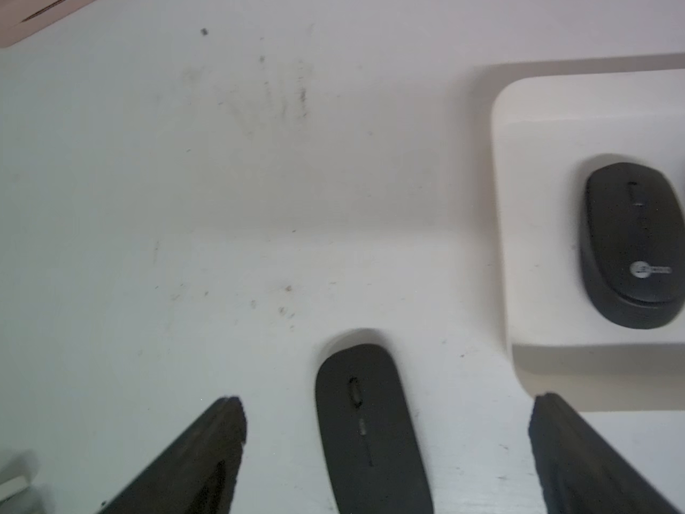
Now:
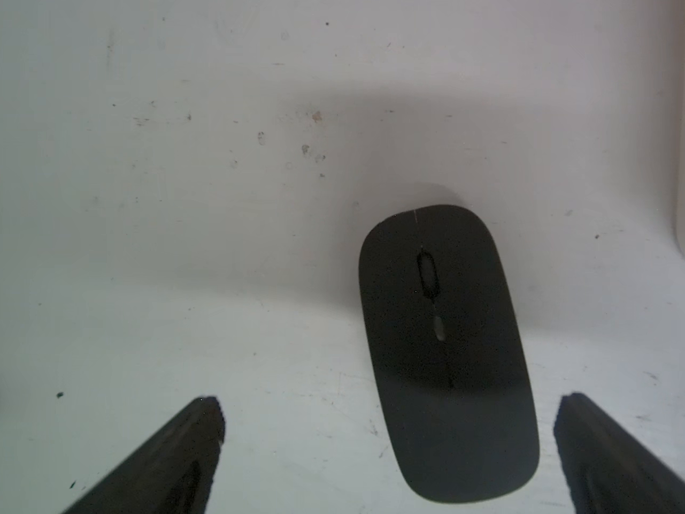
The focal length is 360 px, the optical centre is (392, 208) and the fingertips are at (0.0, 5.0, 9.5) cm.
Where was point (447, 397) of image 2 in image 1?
[369, 472]
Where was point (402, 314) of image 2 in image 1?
[340, 418]
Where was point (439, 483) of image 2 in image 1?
out of view
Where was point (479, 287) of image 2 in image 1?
[386, 397]
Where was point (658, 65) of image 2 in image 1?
[484, 247]
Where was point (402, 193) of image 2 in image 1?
[341, 337]
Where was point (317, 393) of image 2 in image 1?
[291, 482]
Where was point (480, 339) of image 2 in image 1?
[389, 432]
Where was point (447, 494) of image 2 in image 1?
out of view
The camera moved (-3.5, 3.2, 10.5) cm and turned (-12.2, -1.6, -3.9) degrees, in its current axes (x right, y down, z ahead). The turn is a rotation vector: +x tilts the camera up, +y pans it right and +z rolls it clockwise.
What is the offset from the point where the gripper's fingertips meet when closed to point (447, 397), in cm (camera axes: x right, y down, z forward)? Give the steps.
Same point in image 1: (369, 472)
Lens distortion: small
With the camera's turn undone = (369, 472) rotated by (12.2, 1.6, 3.9) degrees = (368, 367)
Disparity in x = 368 − 447 = -79 px
Pixels from centre = 368 − 392 = -24 px
Depth = (focal length × move right − pixels from centre × move ahead) / disparity = (360 × (-3.5) − (-24) × 10.5) / (-79) = (-1260 − (-252)) / (-79) = -1008 / (-79) = 12.8 cm
Right of the camera ≈ 2.0 cm
Down from the camera ≈ 6.3 cm
Offset = (right, down, depth) − fingertips = (2.0, 6.3, 12.8) − (0.0, 5.0, 9.5) = (2.0, 1.3, 3.3) cm
Between the fingers? no
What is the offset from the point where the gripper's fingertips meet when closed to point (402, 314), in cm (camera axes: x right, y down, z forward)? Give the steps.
Same point in image 1: (340, 418)
Lens distortion: small
With the camera's turn undone = (340, 418) rotated by (12.2, 1.6, 3.9) degrees = (344, 322)
Disparity in x = 344 − 402 = -58 px
Pixels from centre = 344 − 392 = -48 px
Depth = (focal length × move right − pixels from centre × move ahead) / disparity = (360 × (-3.5) − (-48) × 10.5) / (-58) = (-1260 − (-504)) / (-58) = -756 / (-58) = 13.0 cm
Right of the camera ≈ 0.4 cm
Down from the camera ≈ 3.6 cm
Offset = (right, down, depth) − fingertips = (0.4, 3.6, 13.0) − (0.0, 5.0, 9.5) = (0.4, -1.4, 3.5) cm
Between the fingers? no
